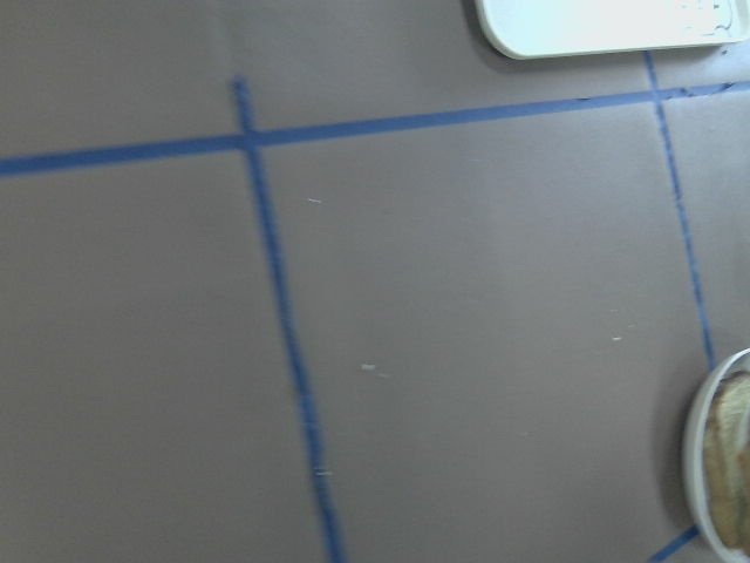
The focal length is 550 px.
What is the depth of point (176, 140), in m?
0.34
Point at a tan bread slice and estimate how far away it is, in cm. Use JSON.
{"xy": [730, 404], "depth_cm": 50.1}
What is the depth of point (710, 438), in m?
0.49
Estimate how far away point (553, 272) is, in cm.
45.7
